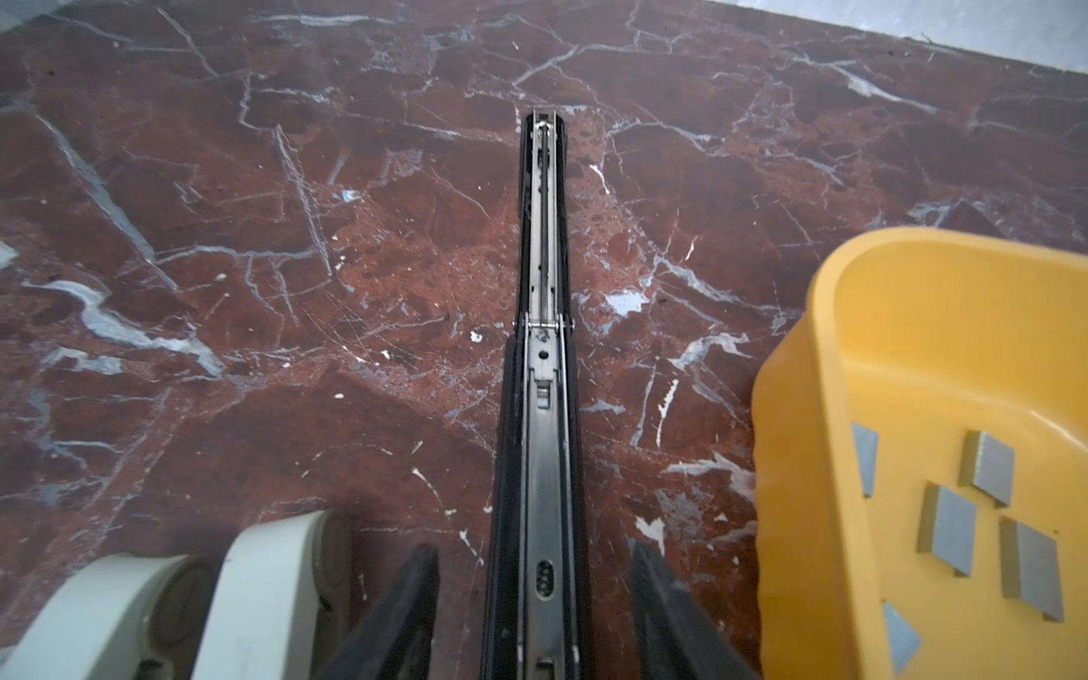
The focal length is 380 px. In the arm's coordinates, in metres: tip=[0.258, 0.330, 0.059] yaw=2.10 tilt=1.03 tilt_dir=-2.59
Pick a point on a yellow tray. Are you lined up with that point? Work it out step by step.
Yellow tray: pixel (935, 345)
Going straight down, the gripper lands at: (527, 568)
Gap right in the image ~ 0.171 m
Gap up in the image ~ 0.076 m
Image right, in the arm's axes = (cos(yaw), sin(yaw)) = (cos(2.10), sin(2.10)) = (-0.505, 0.863)
Image up, in the arm's axes = (-sin(yaw), cos(yaw)) = (-0.863, -0.505)
Move = gap right * image right + gap up * image up = 0.171 * (-0.505, 0.863) + 0.076 * (-0.863, -0.505) = (-0.152, 0.109) m
Target = tip + move = (0.258, 0.330) + (-0.152, 0.109) = (0.106, 0.439) m
Length of the move = sqrt((-0.152)**2 + 0.109**2) = 0.187 m
Lined up (within 0.02 m)? 0.187 >= 0.02, so no
